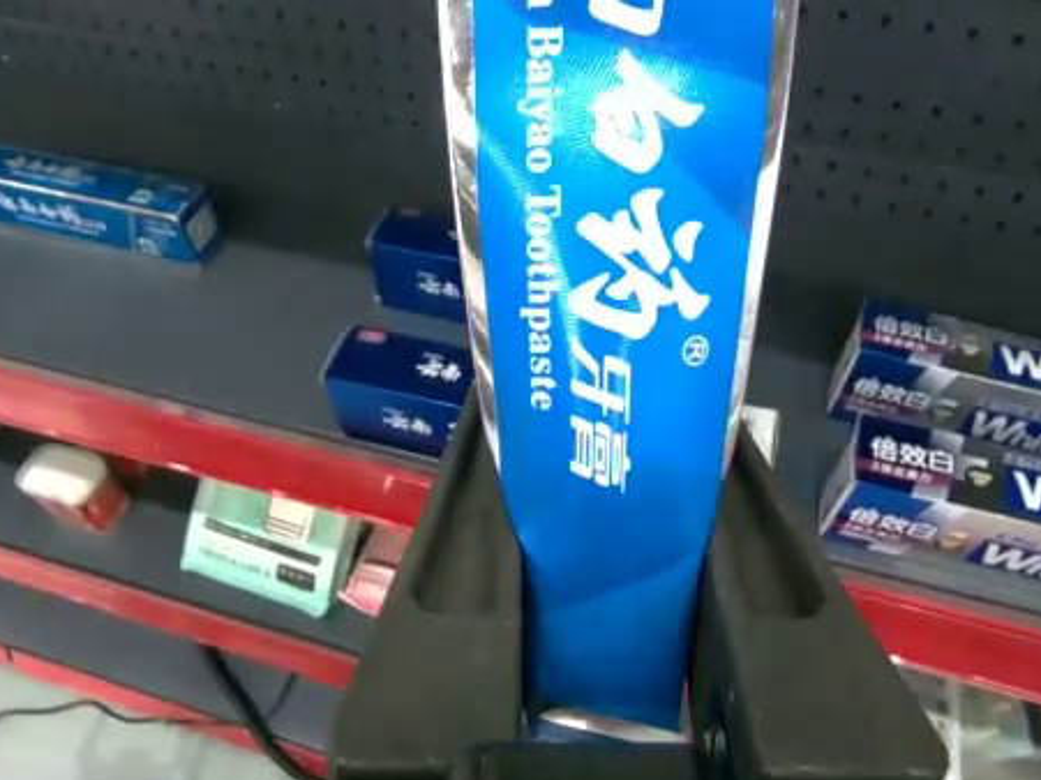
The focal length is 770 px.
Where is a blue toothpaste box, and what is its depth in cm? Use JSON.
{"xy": [409, 241], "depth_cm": 45.9}
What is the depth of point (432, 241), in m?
0.458
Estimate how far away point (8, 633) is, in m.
1.209
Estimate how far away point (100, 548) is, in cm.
86.0
